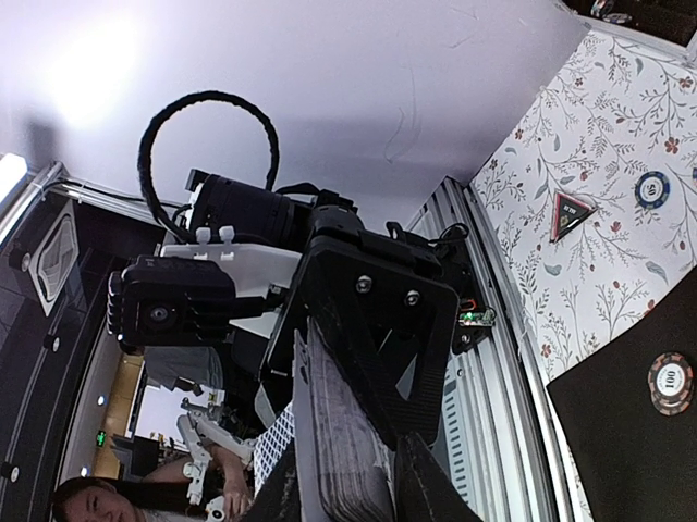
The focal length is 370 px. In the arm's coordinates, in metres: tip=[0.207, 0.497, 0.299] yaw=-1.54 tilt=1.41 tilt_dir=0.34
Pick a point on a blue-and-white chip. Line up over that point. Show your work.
Blue-and-white chip: pixel (651, 190)
Where the gripper would land: (374, 451)
Gap right in the picture: about 0.091 m
Gap up in the picture: about 0.205 m
Picture right, in the arm's axes = (cos(yaw), sin(yaw)) = (cos(-1.54), sin(-1.54)) = (0.031, -1.000)
Picture up, in the arm's axes = (-sin(yaw), cos(yaw)) = (1.000, 0.031)
Move = gap right * picture right + gap up * picture up = 0.091 * (0.031, -1.000) + 0.205 * (1.000, 0.031) = (0.208, -0.085) m
New position = tip + move = (0.207, 0.497) + (0.208, -0.085) = (0.415, 0.412) m
Distance to move = sqrt(0.208^2 + (-0.085)^2) = 0.225 m
Lined up to begin with (within 0.02 m)? 0.225 >= 0.02, so no
